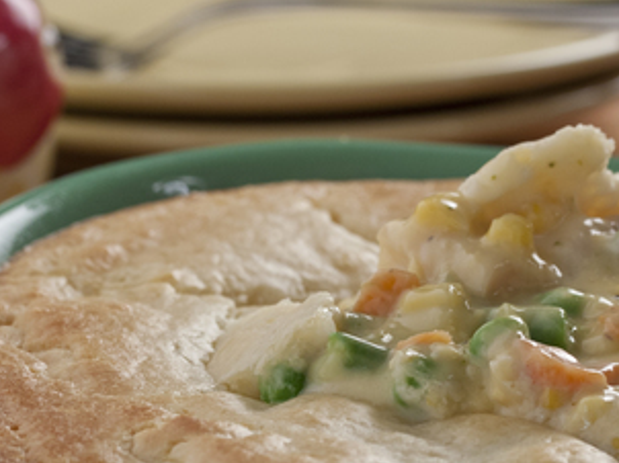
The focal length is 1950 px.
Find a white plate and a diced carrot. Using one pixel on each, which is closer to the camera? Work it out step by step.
White plate: pixel (378, 125), depth ≈ 59.1 cm
Diced carrot: pixel (558, 369), depth ≈ 35.7 cm
Depths: 35.7 < 59.1
Answer: diced carrot
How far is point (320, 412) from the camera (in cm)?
36.1
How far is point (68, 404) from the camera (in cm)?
36.2
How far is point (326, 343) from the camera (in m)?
0.38
